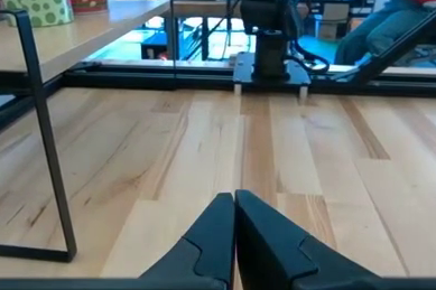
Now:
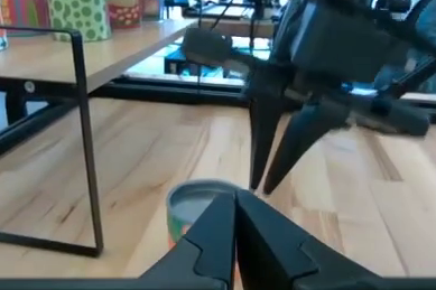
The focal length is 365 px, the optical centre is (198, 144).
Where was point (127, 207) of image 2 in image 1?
[102, 204]
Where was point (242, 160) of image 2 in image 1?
[223, 146]
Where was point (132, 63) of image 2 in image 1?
[98, 47]
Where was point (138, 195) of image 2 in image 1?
[114, 190]
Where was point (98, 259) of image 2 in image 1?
[70, 264]
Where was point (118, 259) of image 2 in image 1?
[92, 262]
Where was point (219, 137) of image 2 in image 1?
[198, 122]
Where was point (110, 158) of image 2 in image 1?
[83, 151]
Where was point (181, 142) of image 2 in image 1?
[158, 130]
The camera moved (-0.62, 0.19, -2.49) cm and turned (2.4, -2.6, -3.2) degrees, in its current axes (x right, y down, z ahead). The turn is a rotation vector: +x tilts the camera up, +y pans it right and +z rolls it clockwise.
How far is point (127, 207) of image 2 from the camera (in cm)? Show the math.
In image 1: (102, 204)
Lens distortion: small
Corrected for the turn = (102, 204) rotated by (-2.4, 2.6, 3.2) degrees = (115, 214)
Shift in x = 115 − 127 = -12 px
Pixels from centre = 115 − 198 = -83 px
Depth = (focal length × move right − pixels from centre × move ahead) / shift = (365 × (-0.62) − (-83) × (-2.49)) / (-12) = (-226.3 − 206.67) / (-12) = -432.97 / (-12) = 36.1 cm
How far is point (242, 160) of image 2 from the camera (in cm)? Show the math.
In image 1: (223, 146)
Lens distortion: small
Corrected for the turn = (223, 146) rotated by (-2.4, 2.6, 3.2) degrees = (239, 163)
Shift in x = 239 − 242 = -3 px, too small to triangulate
Depth ≈ 47.2 cm
